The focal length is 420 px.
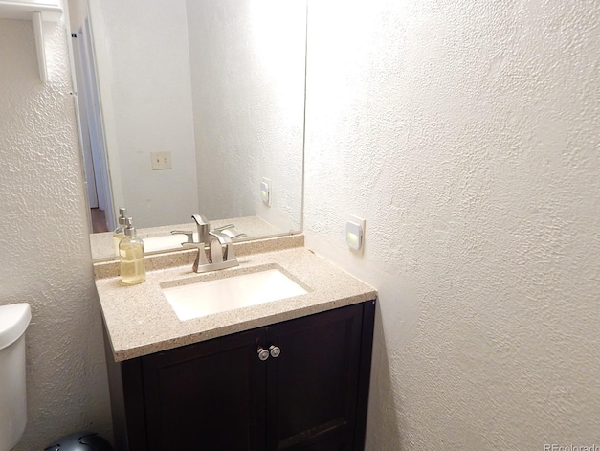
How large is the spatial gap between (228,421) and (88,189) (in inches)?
31.0

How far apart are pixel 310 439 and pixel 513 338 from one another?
0.74 m

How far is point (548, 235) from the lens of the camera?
766 millimetres

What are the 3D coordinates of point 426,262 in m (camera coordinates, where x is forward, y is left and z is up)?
(1.06, -0.32, -0.09)

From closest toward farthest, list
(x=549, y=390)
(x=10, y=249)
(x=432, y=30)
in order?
(x=549, y=390), (x=432, y=30), (x=10, y=249)

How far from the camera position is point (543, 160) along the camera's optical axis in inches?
29.9

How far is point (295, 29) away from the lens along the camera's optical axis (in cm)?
147

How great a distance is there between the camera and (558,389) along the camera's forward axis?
792 mm

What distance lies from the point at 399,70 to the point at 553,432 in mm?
866

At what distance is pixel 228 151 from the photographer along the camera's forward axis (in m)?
1.55

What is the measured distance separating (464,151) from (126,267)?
3.27 feet

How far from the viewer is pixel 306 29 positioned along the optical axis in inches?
56.9

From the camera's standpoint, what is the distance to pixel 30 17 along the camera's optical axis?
107 centimetres

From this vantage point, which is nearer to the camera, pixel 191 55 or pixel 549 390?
pixel 549 390

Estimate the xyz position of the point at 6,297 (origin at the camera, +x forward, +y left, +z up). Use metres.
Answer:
(1.21, 0.85, -0.21)

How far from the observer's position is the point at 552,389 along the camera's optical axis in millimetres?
802

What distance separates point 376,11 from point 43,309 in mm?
1293

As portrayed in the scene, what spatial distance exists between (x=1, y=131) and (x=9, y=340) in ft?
1.81

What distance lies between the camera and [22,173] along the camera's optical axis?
116 cm

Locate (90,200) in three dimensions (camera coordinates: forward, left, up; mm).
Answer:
(1263, 632, 75)

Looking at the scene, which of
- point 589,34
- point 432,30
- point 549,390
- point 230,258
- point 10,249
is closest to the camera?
point 589,34

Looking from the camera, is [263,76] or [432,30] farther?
[263,76]
